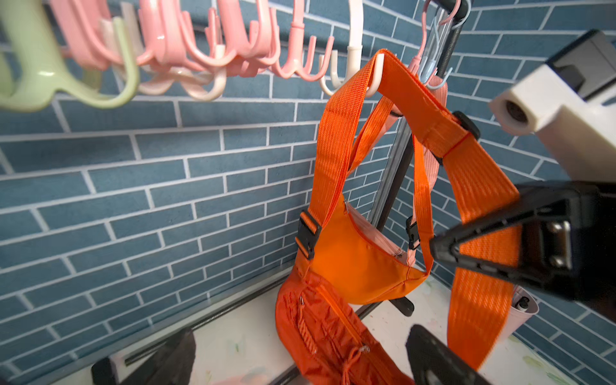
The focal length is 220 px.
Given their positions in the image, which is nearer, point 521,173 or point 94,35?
point 94,35

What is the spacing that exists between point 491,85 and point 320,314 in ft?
2.135

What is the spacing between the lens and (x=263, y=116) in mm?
398

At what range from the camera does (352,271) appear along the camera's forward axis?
1.652ft

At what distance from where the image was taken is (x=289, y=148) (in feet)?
1.535

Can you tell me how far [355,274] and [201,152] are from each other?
0.400 metres

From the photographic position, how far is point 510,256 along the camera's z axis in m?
0.150

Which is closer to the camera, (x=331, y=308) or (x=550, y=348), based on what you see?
(x=331, y=308)

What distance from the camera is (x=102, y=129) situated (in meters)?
0.277

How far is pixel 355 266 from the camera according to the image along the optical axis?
1.648 ft

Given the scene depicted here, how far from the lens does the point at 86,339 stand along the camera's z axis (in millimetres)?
407

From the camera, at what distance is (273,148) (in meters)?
0.444

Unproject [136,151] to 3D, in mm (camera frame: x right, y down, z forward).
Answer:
(-235, -74, 309)

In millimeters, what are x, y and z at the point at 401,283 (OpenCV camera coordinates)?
(210, 152, 453)

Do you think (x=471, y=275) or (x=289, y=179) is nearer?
(x=471, y=275)

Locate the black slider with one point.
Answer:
[468, 124]

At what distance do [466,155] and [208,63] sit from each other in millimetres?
202

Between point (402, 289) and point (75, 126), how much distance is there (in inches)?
23.04
